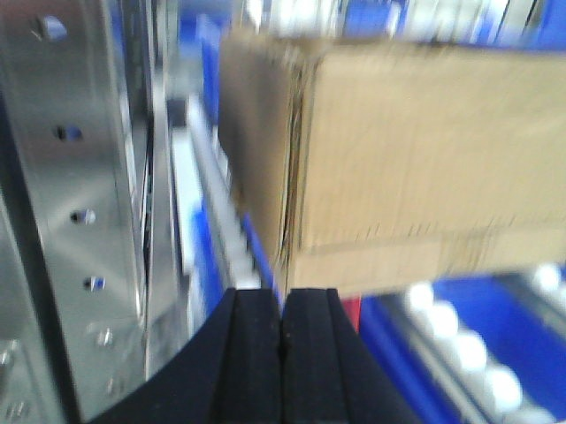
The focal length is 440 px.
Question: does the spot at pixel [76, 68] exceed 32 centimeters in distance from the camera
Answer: No.

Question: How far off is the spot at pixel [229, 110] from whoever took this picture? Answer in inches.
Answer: About 18.7 inches.

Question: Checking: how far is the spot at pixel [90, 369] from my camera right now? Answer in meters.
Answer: About 0.291 meters.

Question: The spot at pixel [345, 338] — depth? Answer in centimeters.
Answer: About 8.5 centimeters.

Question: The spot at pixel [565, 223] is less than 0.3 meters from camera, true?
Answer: No.

